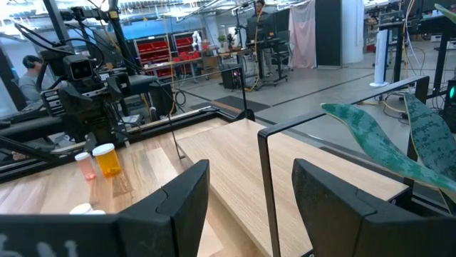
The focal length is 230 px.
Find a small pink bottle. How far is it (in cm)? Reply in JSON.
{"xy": [83, 158], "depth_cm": 46.8}
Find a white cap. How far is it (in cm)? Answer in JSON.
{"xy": [105, 148], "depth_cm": 47.4}
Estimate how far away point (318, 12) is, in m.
3.308
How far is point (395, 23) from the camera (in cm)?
215.8
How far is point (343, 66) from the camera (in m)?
3.495
